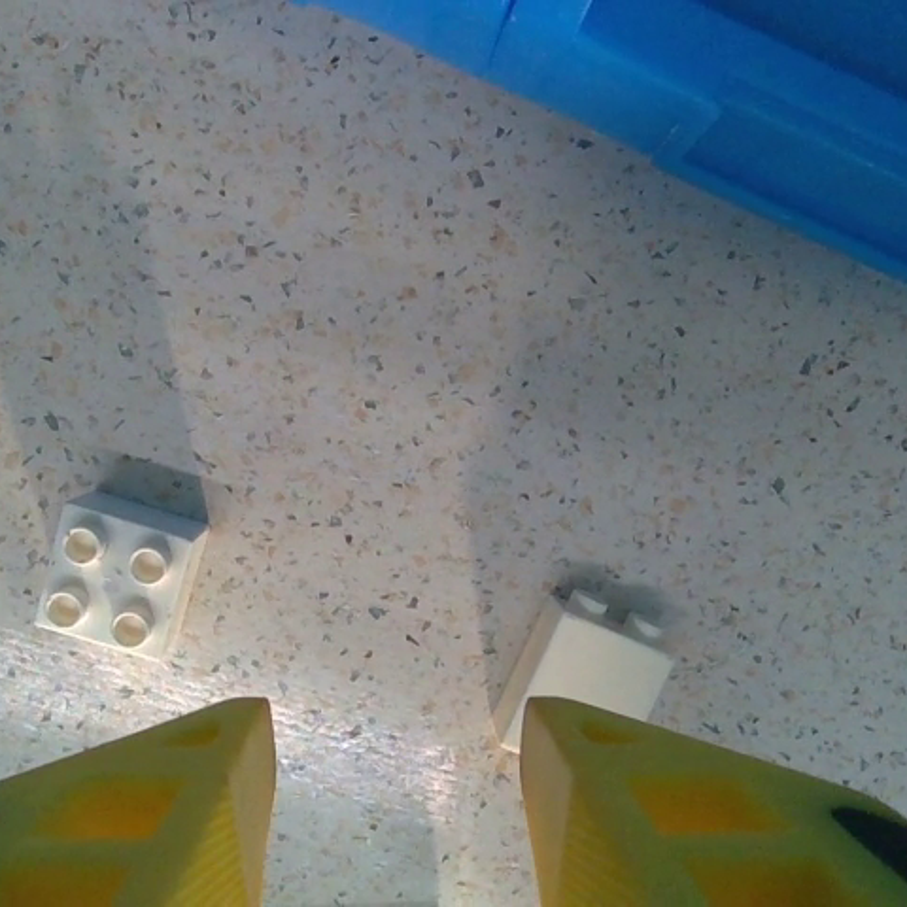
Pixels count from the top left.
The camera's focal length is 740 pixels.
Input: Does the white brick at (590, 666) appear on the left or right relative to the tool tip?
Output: Right.
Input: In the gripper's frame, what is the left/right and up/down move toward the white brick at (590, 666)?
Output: 1.9 inches to the right, 2.1 inches down.
